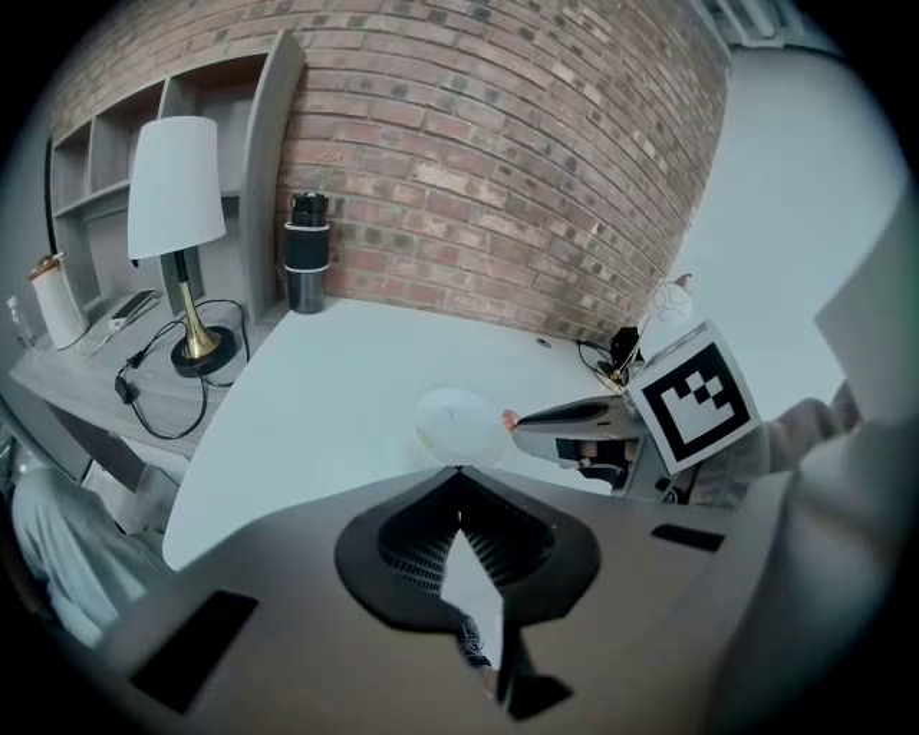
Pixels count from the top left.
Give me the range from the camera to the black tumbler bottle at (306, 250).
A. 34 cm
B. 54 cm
A
